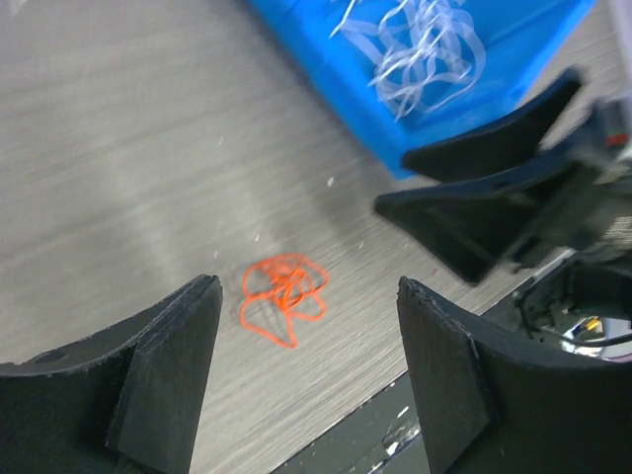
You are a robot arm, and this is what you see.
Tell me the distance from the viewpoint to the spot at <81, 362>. 2.7 in
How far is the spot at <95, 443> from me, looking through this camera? 2.5 in
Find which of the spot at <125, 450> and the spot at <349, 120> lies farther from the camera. the spot at <349, 120>
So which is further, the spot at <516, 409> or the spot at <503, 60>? the spot at <503, 60>
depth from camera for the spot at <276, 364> 12.1 in
